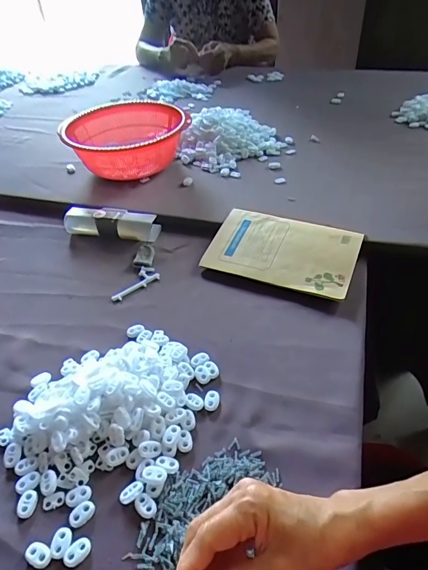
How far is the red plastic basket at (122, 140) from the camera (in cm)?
79.6
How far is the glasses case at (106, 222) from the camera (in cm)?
66.0
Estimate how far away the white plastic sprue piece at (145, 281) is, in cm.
57.5
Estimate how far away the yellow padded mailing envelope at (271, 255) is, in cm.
58.0
